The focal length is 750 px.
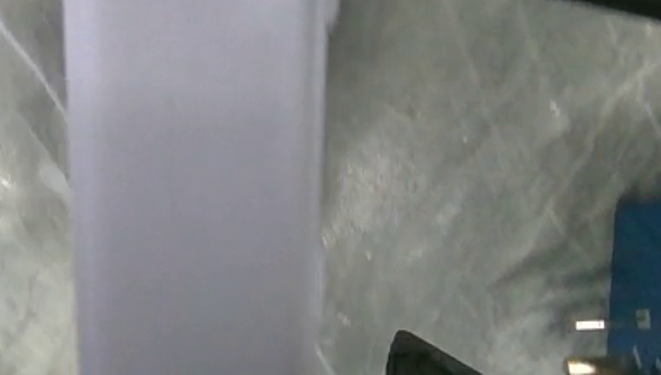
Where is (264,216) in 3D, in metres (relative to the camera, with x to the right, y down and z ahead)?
(-0.008, 0.004, 0.089)

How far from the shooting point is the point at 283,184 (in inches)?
3.51

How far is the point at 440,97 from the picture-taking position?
7.66 inches

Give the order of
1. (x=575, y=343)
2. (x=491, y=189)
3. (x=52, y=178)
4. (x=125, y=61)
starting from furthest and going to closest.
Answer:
(x=575, y=343) → (x=491, y=189) → (x=52, y=178) → (x=125, y=61)

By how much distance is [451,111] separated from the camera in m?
0.196

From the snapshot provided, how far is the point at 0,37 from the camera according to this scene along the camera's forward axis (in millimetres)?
170

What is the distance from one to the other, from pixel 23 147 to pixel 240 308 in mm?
113

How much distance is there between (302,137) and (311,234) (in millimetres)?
12

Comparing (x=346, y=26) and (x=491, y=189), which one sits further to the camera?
(x=491, y=189)

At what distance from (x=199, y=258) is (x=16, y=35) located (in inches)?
4.34

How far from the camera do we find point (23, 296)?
0.191m

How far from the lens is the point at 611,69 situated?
20.0 cm

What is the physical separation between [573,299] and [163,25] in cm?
16.9

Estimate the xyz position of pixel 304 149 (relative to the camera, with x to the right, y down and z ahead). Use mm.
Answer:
(-3, -4, 90)

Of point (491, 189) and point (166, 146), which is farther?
point (491, 189)

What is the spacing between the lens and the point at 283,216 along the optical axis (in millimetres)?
90

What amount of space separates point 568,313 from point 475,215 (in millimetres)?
43

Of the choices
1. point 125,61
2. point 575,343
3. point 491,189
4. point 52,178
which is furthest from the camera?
point 575,343

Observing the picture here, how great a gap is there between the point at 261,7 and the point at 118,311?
3.9 centimetres

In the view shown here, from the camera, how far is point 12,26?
170mm

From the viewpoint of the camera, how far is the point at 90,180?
8.4 centimetres

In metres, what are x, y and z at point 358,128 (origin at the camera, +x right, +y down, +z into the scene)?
(0.006, -0.014, 0.193)
